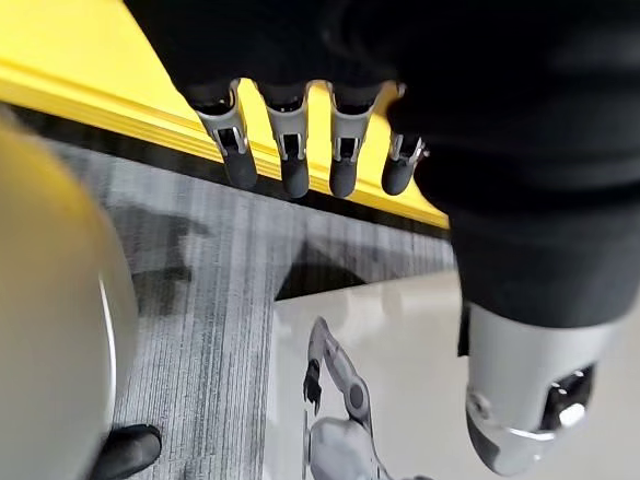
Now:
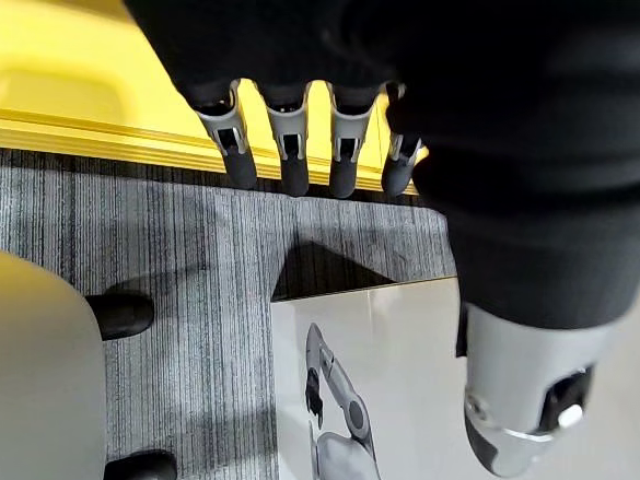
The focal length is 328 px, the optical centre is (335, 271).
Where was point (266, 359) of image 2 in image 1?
[263, 355]
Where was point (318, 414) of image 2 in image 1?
[316, 402]
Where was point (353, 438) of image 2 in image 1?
[351, 419]
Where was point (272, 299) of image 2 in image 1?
[277, 298]
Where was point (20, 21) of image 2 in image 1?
[105, 16]
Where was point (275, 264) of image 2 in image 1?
[282, 266]
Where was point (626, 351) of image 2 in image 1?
hidden
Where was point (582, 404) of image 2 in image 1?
on the gripper
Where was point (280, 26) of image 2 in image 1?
on the gripper
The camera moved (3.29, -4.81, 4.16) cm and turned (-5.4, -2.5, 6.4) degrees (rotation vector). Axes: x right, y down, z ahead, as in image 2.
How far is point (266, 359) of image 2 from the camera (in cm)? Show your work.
In image 1: (263, 355)
Lens distortion: small
With the camera's turn undone = (263, 355) rotated by (5.4, 2.5, -6.4) degrees = (287, 329)
Shift in y = 329 - 359 = -30 px
Pixels from centre = 329 - 271 = 58 px
Depth = (focal length * move down - pixels from centre * move ahead) / shift = (328 * (-4.81) - 58 * 4.16) / (-30) = (-1577.68 - 241.28) / (-30) = -1818.96 / (-30) = 60.6 cm
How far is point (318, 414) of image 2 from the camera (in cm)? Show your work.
In image 1: (316, 402)
Lens distortion: small
With the camera's turn undone = (316, 402) rotated by (5.4, 2.5, -6.4) degrees = (343, 368)
Shift in y = 368 - 414 = -46 px
Pixels from centre = 368 - 271 = 97 px
Depth = (focal length * move down - pixels from centre * move ahead) / shift = (328 * (-4.81) - 97 * 4.16) / (-46) = (-1577.68 - 403.52) / (-46) = -1981.2 / (-46) = 43.1 cm
